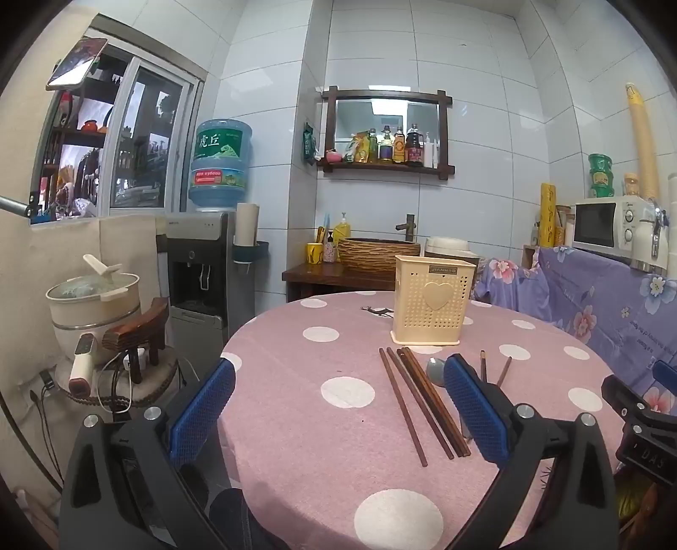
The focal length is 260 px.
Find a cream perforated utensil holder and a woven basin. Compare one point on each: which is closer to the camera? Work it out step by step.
Cream perforated utensil holder: pixel (431, 287), depth: about 42.6 cm
Woven basin: pixel (360, 254), depth: about 106.5 cm
Depths: 42.6 < 106.5
Closer: cream perforated utensil holder
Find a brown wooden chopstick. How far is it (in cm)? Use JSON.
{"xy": [384, 358], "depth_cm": 39.8}
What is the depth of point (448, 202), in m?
1.323
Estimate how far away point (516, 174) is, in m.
1.190
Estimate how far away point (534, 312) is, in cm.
88.1
